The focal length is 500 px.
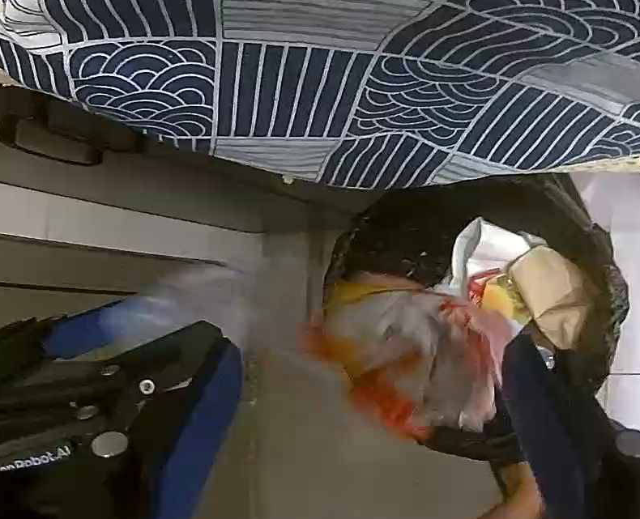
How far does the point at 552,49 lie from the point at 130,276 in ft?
2.789

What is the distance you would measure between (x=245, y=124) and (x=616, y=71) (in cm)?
19.2

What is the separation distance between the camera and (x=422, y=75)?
0.780ft

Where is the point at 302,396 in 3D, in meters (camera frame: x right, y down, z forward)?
(-0.042, 0.308, 1.096)

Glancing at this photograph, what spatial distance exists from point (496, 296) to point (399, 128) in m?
0.198

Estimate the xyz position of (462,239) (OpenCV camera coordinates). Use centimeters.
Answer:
(12.8, -1.8, 43.7)

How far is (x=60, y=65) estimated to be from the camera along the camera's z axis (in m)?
0.196

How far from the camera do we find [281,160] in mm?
314

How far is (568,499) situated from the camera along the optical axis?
0.073 meters

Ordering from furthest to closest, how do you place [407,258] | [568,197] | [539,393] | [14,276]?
[14,276], [407,258], [568,197], [539,393]

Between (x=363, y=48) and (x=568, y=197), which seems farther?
(x=568, y=197)

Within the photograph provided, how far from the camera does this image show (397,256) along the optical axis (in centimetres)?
45.1

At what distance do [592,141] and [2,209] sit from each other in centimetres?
77.4

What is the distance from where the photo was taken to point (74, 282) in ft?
2.588

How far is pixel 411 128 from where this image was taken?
0.289m

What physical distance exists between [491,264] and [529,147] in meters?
0.157

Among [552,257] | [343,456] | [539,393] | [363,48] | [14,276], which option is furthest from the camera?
[343,456]

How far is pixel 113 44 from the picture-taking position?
20.0 cm

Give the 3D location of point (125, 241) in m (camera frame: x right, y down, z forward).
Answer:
(-0.360, -0.028, 0.871)

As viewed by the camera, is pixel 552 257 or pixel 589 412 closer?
pixel 589 412

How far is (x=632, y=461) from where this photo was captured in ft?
0.223

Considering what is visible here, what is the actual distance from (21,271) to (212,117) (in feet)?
2.055

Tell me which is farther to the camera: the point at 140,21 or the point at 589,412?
the point at 140,21
